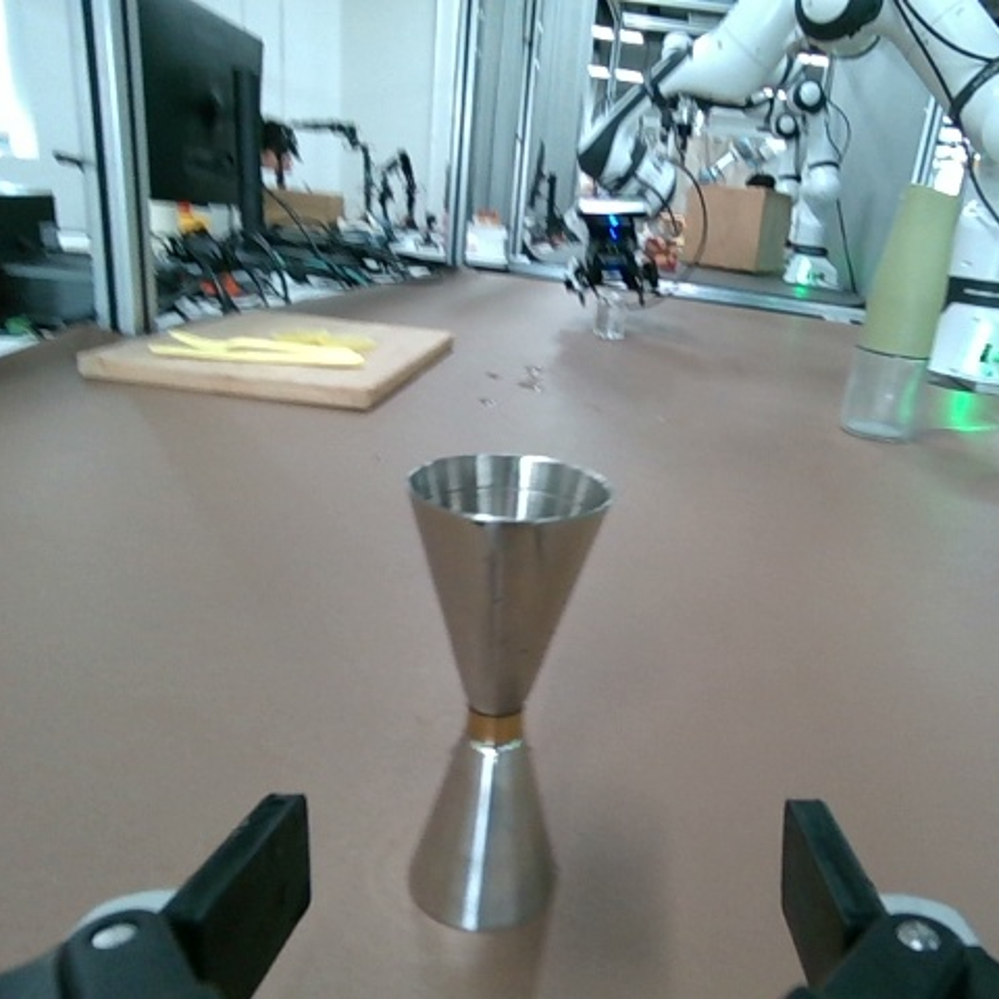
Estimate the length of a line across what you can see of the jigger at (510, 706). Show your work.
Real size ~ 12.3 cm
Opposite edges: (509, 456), (512, 924)
Apparent size = sqrt((512 - 509)**2 + (924 - 456)**2) = 468 px
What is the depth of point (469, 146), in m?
1.884
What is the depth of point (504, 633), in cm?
18.7
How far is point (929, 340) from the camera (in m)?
0.760
